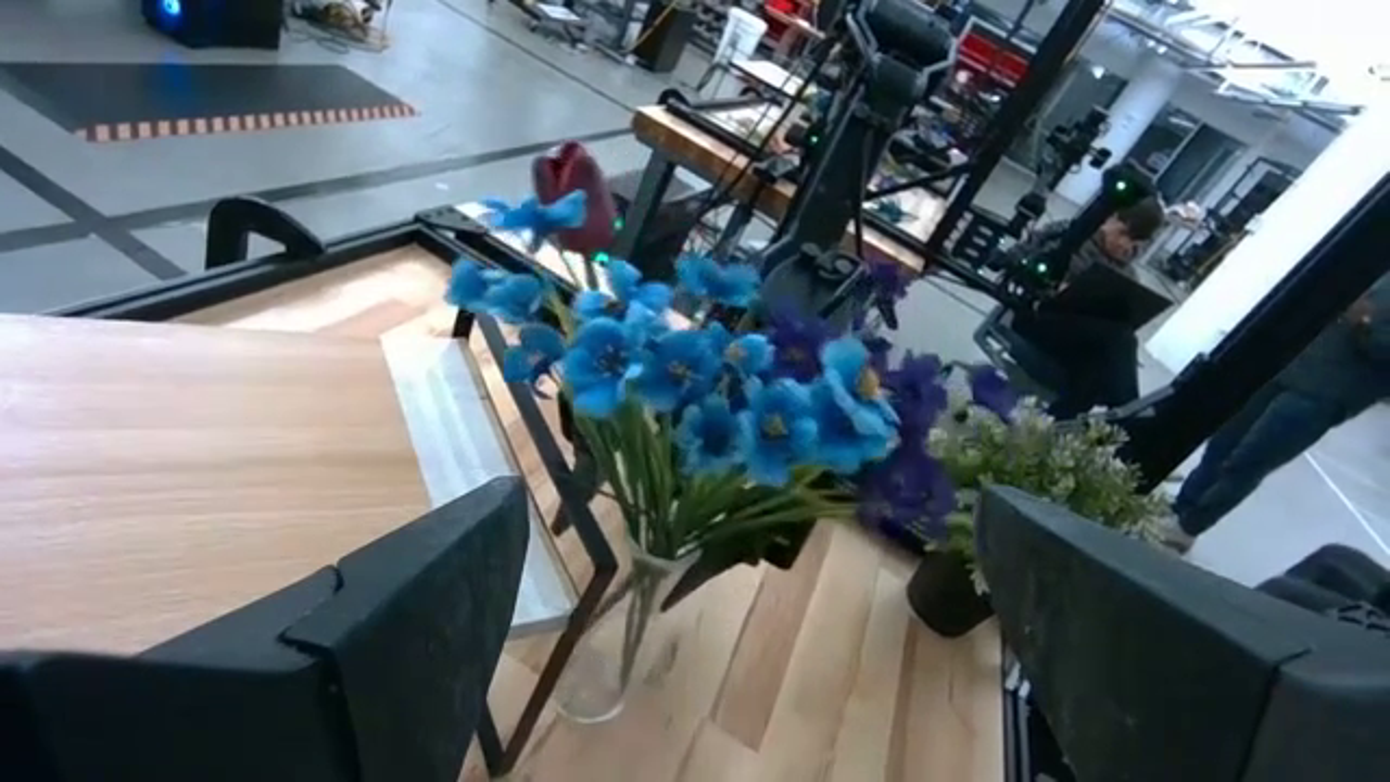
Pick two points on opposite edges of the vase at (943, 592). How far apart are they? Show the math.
Physical span: about 7.6 cm
Opposite edges: (924, 557), (966, 633)
Span in the image = sqrt((966 - 924)^2 + (633 - 557)^2) = 87 px
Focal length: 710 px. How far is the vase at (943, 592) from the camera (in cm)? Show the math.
Distance = focal length * physical span / span in the image = 710 * 7.6 / 87 = 62.0 cm
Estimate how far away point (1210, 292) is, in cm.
372.1
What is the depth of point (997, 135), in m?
1.564
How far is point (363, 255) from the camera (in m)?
0.697
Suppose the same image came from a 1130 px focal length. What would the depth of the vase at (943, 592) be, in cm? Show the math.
Distance = focal length * physical span / span in the image = 1130 * 7.6 / 87 = 98.7 cm
